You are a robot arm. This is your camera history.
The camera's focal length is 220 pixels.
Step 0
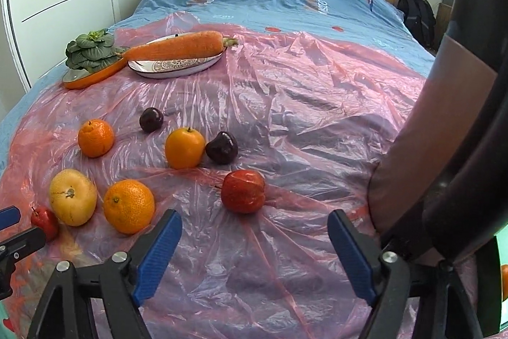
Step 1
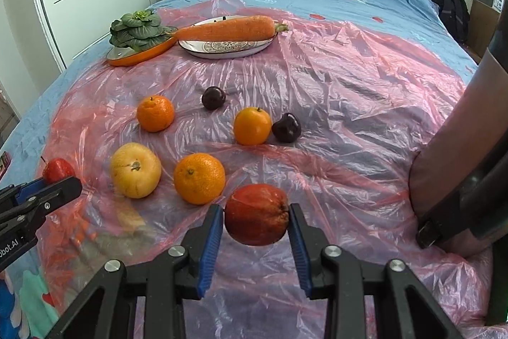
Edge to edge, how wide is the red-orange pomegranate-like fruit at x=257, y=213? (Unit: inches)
1.3 inches
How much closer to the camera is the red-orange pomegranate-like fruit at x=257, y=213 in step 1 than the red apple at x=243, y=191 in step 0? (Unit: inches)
2.1 inches
